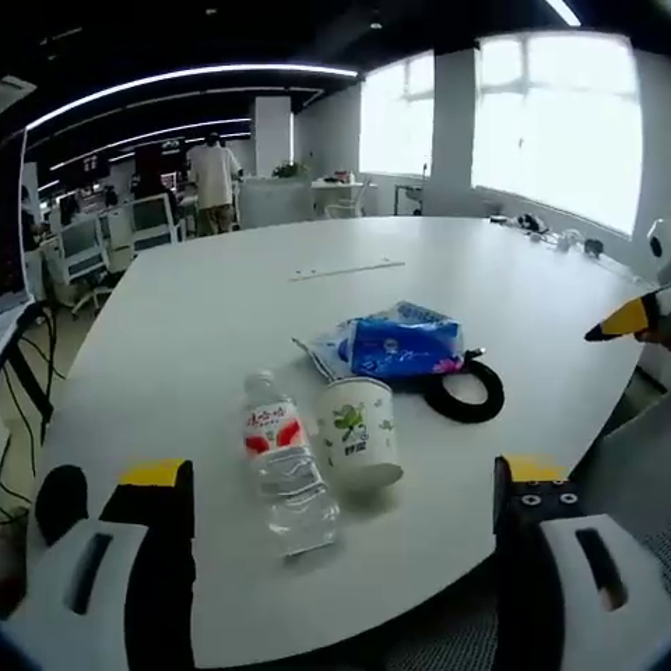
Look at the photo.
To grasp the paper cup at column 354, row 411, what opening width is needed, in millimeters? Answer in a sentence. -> To grasp the paper cup at column 354, row 411, the gripper must open about 56 millimeters.
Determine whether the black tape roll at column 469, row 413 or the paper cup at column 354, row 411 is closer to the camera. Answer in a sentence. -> From the camera's viewpoint, the closer of the black tape roll at column 469, row 413 and the paper cup at column 354, row 411 is the paper cup.
